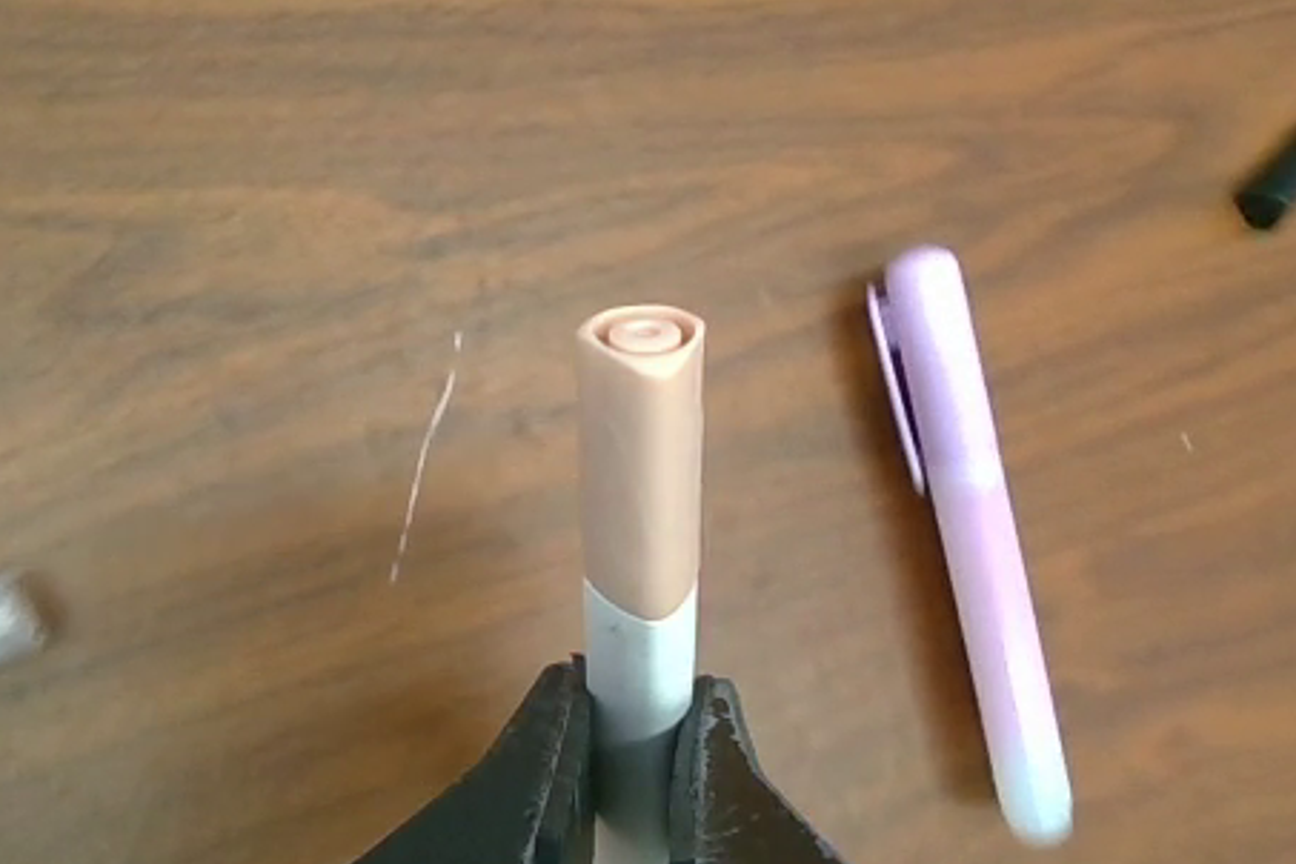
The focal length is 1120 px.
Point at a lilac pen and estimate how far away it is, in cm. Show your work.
Position in the image: (922, 327)
Edge pixels: (906, 253), (1036, 842)
Size in the image = sqrt((1036 - 906)^2 + (842 - 253)^2) = 603 px
True size: about 11.9 cm
Distance = focal length * true size / size in the image = 1120 * 11.9 / 603 = 22.1 cm
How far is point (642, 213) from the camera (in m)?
0.212
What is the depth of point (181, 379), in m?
0.187
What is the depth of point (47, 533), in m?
0.180
